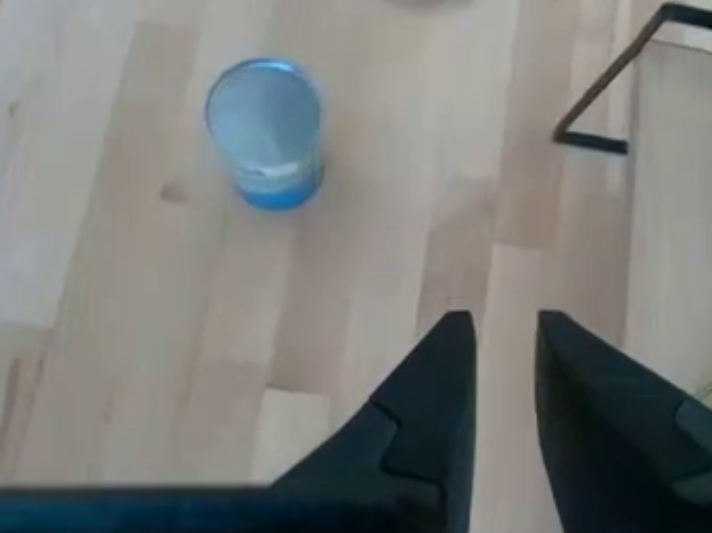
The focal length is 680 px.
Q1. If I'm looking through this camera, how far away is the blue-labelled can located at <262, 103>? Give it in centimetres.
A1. Approx. 39.4 cm

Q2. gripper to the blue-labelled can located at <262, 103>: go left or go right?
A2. Left

